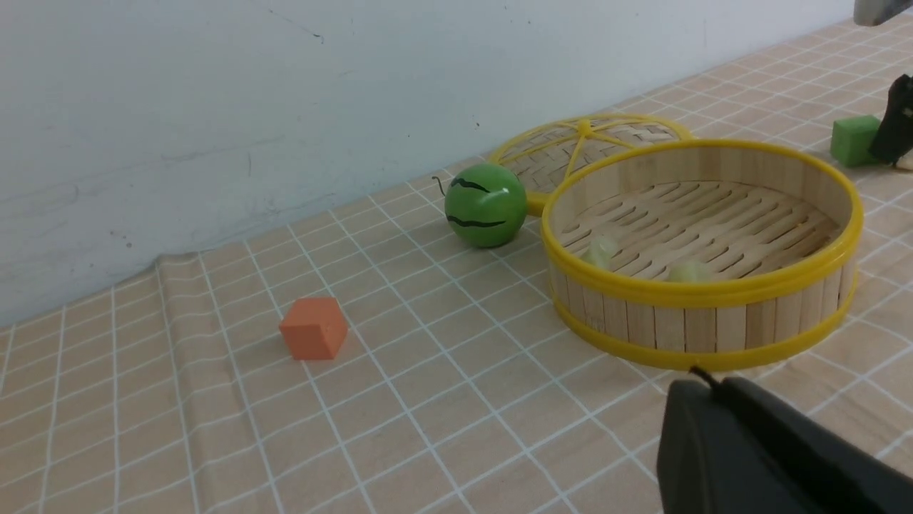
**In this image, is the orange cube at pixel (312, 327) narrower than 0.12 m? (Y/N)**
Y

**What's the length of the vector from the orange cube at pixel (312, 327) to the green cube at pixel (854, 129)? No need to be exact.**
around 0.50 m

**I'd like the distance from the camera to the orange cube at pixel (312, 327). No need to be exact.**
around 0.49 m

